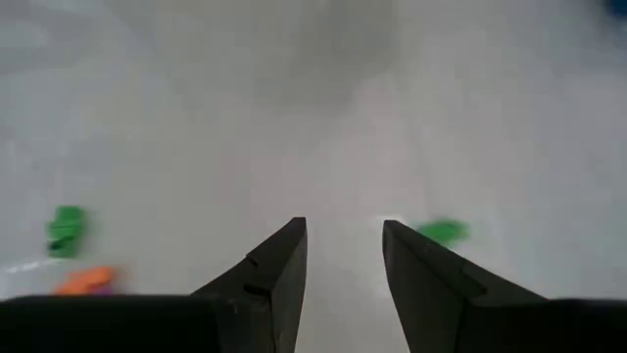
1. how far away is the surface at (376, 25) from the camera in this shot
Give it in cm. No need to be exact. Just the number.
29
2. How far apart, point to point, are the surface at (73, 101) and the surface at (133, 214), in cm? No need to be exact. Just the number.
12
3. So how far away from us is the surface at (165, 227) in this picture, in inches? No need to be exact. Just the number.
9
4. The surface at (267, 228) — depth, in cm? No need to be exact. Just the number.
22
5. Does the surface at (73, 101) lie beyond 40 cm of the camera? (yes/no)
No
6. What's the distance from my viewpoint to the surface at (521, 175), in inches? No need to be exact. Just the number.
9
